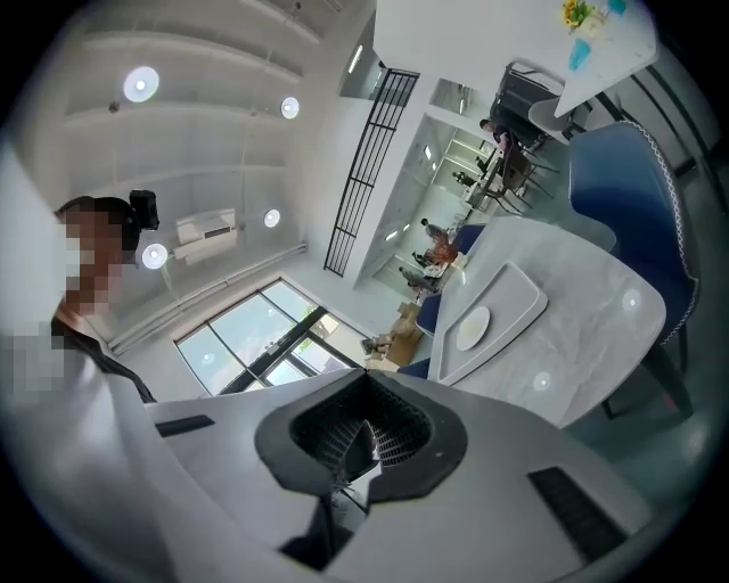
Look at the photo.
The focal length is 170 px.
### Need to know how much deeper point (277, 237) is than point (278, 352).
A) 5.5 feet
B) 3.7 feet
A)

### Tell me the distance from the camera to point (292, 264).
A) 17.1 feet
B) 37.6 feet
A)

### please estimate depth for point (222, 220)
A) 2.5 feet
B) 9.9 feet
C) 5.0 feet
B)

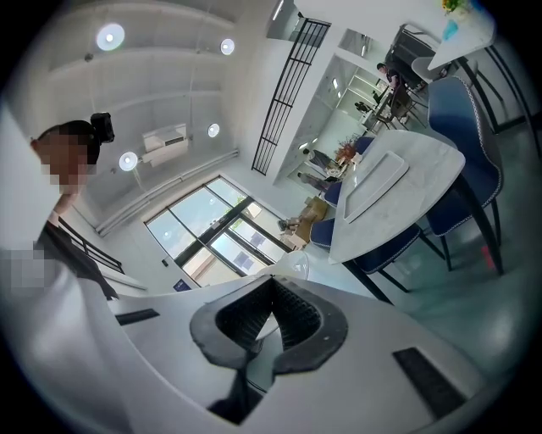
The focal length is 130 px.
### Need to know how much deeper point (264, 165) is than point (257, 99).
A) 10.9 feet
B) 5.8 feet
C) 3.1 feet
B)

### Tell me the distance from the camera to point (217, 114).
A) 38.7 feet
B) 12.5 feet
C) 26.6 feet
D) 18.3 feet
B)

### please estimate depth for point (189, 158)
A) 21.8 feet
B) 13.5 feet
B)

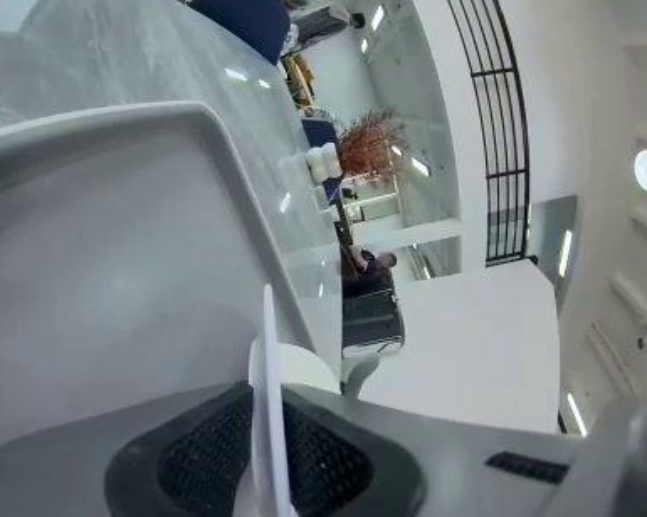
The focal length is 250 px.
### Need to know how much deeper point (447, 329) is than point (29, 219).
A) 2.2 feet
B) 10.4 feet
C) 3.7 feet
D) 6.2 feet
B)

### Tell me the distance from the camera to point (98, 240).
A) 0.1 feet
B) 0.4 feet
C) 0.6 feet
D) 0.2 feet
D)

### please estimate depth for point (350, 339)
A) 15.3 feet
B) 10.1 feet
C) 6.6 feet
B)

